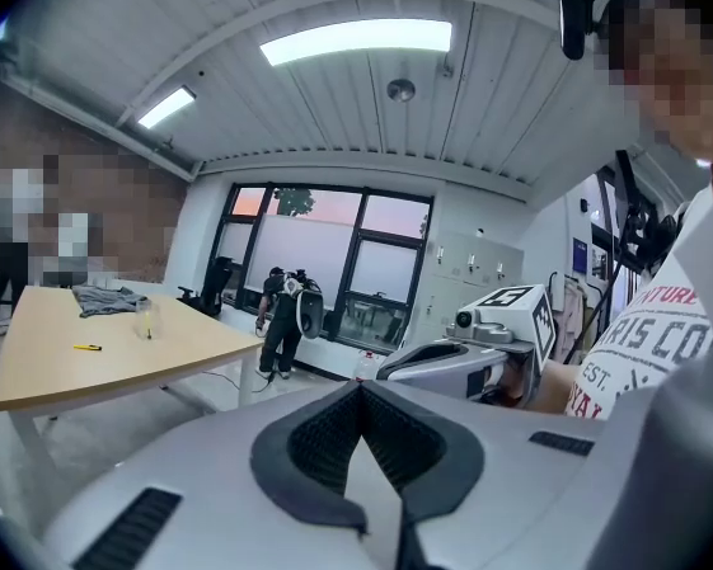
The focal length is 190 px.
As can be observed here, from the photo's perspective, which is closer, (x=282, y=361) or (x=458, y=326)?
(x=458, y=326)

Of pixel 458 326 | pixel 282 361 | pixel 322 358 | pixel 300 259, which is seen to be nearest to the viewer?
pixel 458 326

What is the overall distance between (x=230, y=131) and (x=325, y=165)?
5.177 feet

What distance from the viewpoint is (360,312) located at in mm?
2596

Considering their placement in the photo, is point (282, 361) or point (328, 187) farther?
point (328, 187)

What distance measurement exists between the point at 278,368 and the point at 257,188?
10.358ft

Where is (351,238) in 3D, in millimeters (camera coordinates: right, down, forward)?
(-72, -663, 2660)

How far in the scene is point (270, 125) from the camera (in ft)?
6.51

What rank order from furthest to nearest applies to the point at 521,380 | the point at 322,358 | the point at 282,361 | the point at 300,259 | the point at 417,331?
the point at 300,259, the point at 322,358, the point at 282,361, the point at 417,331, the point at 521,380

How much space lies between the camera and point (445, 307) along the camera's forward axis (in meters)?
1.62

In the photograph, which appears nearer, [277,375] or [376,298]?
[277,375]

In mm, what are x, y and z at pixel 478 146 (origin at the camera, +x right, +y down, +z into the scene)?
(1353, -1557, 1663)

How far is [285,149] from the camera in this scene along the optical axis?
2500mm

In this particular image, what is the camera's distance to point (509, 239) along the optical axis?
199.7 centimetres

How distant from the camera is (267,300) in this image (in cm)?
206.5

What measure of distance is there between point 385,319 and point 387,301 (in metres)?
0.24

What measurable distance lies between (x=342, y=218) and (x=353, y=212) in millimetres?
192

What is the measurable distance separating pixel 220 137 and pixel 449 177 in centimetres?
343.8

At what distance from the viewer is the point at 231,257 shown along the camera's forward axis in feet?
10.21

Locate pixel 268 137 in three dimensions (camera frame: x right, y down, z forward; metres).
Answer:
(-1.260, -2.125, 2.243)

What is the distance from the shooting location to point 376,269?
2593mm

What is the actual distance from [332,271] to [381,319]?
3.154 feet

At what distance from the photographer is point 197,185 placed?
3.10 m
